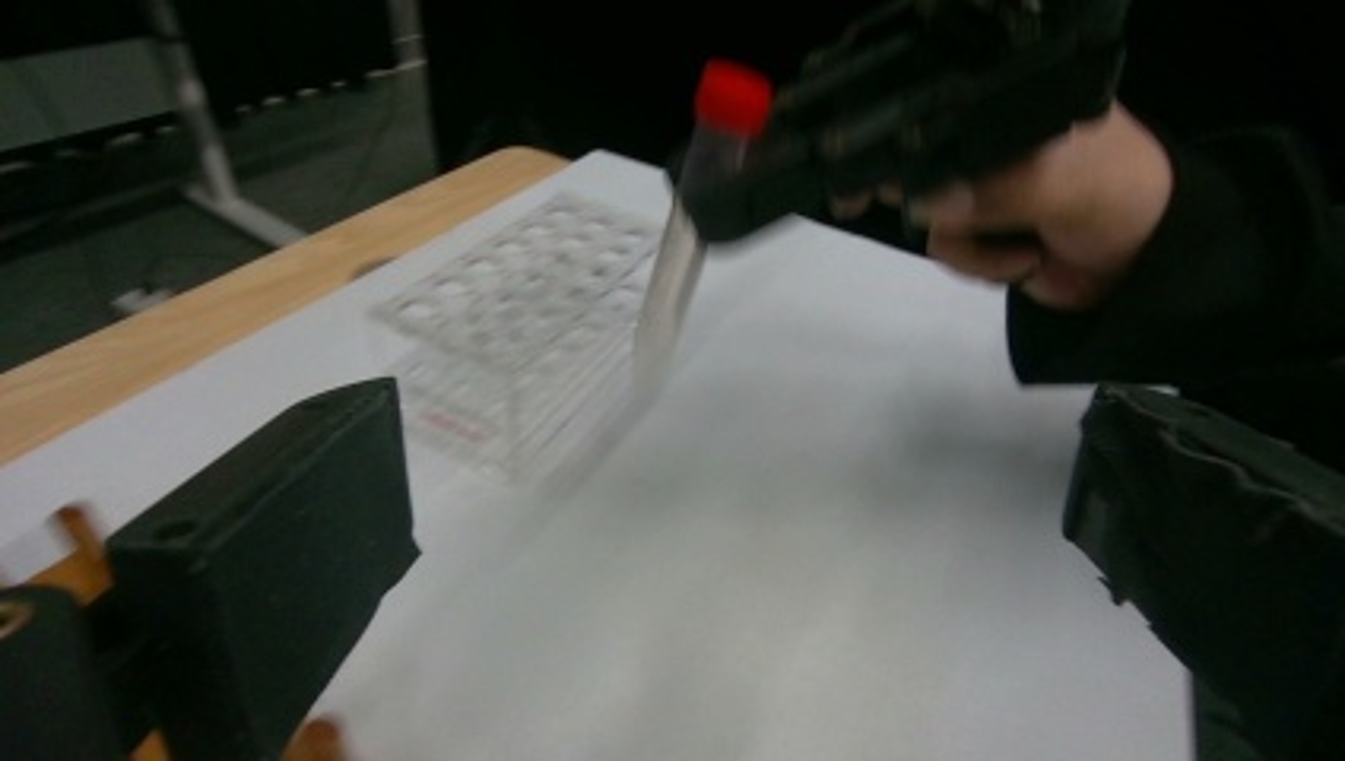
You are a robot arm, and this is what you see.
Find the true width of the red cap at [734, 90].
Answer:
Approximately 2.1 cm.
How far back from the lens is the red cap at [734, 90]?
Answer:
Approximately 19.7 cm.
